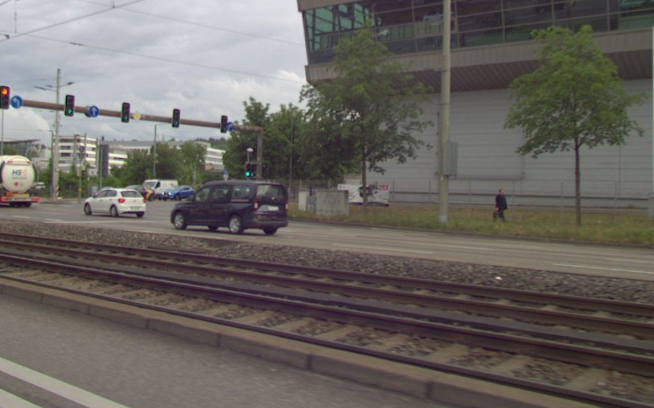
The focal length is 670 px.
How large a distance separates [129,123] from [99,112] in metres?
1.82

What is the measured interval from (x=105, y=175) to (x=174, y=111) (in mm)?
38172

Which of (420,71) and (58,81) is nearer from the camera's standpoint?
(420,71)

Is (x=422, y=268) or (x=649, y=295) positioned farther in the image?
(x=422, y=268)

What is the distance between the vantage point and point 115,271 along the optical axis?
39.5ft

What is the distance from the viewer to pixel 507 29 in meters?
43.0

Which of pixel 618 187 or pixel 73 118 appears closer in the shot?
pixel 73 118

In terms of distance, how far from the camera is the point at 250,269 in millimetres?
13288

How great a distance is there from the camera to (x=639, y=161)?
4312 centimetres

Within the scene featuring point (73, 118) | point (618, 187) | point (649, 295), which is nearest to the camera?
point (649, 295)

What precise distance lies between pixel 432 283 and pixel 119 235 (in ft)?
36.3

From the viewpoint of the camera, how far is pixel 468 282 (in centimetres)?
1129

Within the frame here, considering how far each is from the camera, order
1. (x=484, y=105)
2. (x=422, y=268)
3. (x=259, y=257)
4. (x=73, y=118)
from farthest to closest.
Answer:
(x=484, y=105), (x=73, y=118), (x=259, y=257), (x=422, y=268)

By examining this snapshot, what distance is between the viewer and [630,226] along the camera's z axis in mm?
33527

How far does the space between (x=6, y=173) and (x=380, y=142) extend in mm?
24043

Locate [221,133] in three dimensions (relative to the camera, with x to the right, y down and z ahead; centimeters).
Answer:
(-635, -404, 3899)

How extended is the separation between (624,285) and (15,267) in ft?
35.5

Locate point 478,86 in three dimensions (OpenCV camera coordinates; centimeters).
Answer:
(1039, -800, 4719)

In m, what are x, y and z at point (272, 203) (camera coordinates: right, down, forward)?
(-1.77, 0.00, 20.99)

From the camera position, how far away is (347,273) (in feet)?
41.3

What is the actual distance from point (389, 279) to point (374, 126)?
80.1ft

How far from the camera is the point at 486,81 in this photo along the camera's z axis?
46.2 meters

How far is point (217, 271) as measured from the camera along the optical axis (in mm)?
11697
